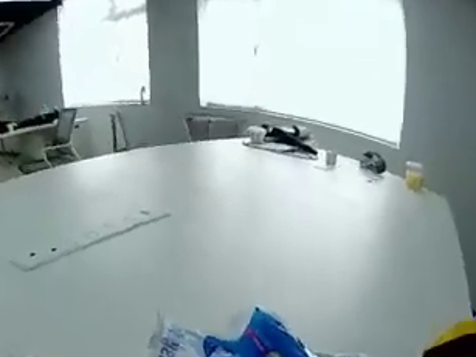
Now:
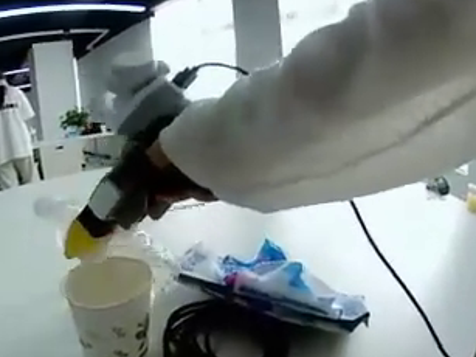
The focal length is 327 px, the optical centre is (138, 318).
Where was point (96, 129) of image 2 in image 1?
[3, 129]
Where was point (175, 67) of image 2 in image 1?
[83, 58]
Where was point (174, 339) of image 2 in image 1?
out of view
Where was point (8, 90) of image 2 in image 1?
out of view
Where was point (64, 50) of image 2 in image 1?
out of view
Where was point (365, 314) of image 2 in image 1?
out of view
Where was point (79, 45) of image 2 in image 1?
out of view
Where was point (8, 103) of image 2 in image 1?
out of view
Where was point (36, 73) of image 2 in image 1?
out of view
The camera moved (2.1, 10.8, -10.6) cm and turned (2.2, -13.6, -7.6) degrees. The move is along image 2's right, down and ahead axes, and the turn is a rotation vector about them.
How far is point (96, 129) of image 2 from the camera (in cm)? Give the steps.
In image 1: (3, 129)
Lens distortion: too large to triangulate
Estimated depth ~ 332.2 cm
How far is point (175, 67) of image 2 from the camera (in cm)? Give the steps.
In image 1: (83, 58)
Lens distortion: too large to triangulate
Estimated depth ~ 340.5 cm
